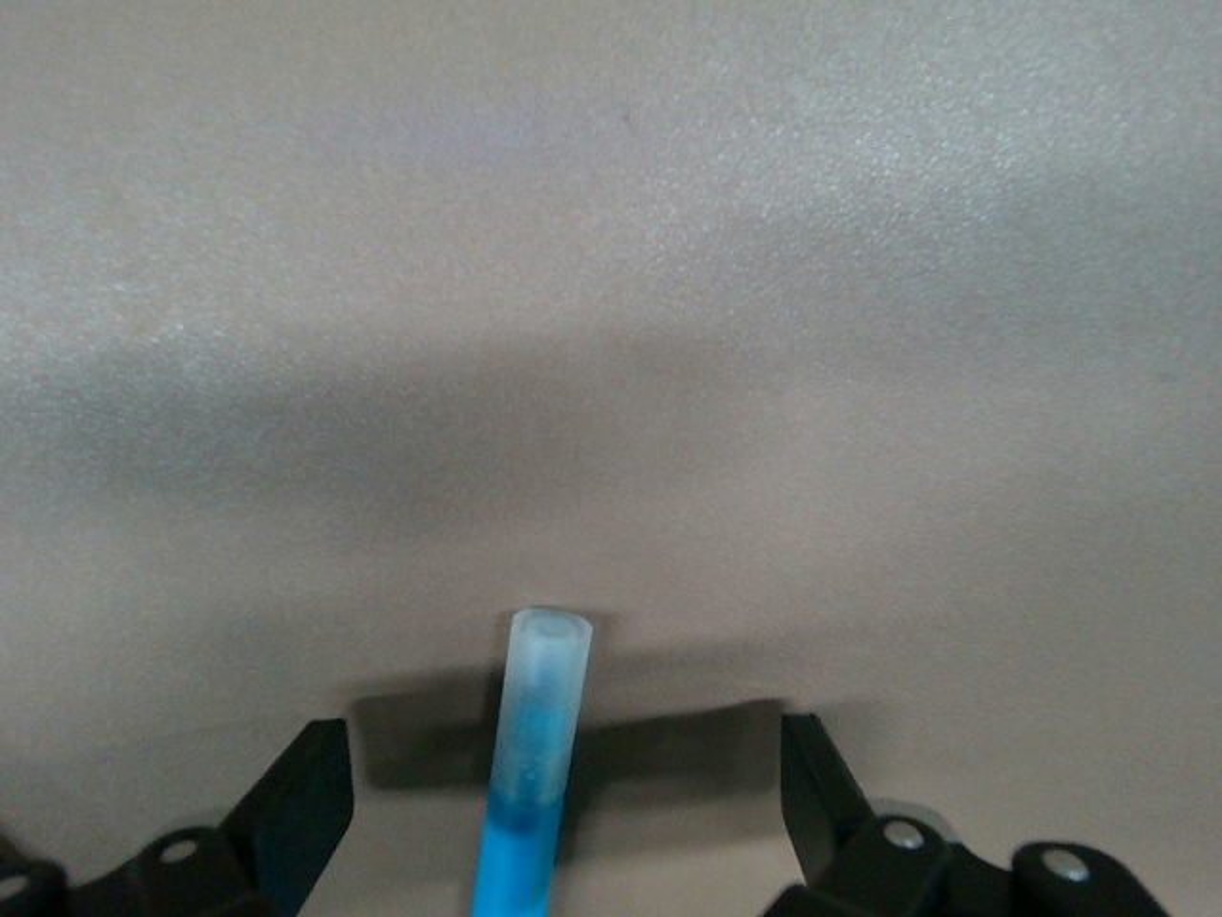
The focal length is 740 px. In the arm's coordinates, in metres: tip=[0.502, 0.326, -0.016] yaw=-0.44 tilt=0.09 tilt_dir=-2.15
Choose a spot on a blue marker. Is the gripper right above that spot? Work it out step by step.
Blue marker: pixel (535, 765)
Going straight down, the gripper lands at: (566, 730)
Error right in the image ~ -0.005 m
Error up in the image ~ 0.008 m (as if seen from straight overhead; perspective puts the point's pixel below the landing spot)
Image right, in the arm's axes = (cos(yaw), sin(yaw)) = (cos(-0.44), sin(-0.44)) = (0.905, -0.426)
Image up, in the arm's axes = (-sin(yaw), cos(yaw)) = (0.426, 0.905)
Move = error right * image right + error up * image up = -0.005 * (0.905, -0.426) + 0.008 * (0.426, 0.905) = (-0.001, 0.009) m
New position = tip + move = (0.502, 0.326) + (-0.001, 0.009) = (0.501, 0.335) m
Length of the move = sqrt((-0.001)**2 + 0.009**2) = 0.009 m
Lined up (within 0.02 m)? 0.009 < 0.02, so yes
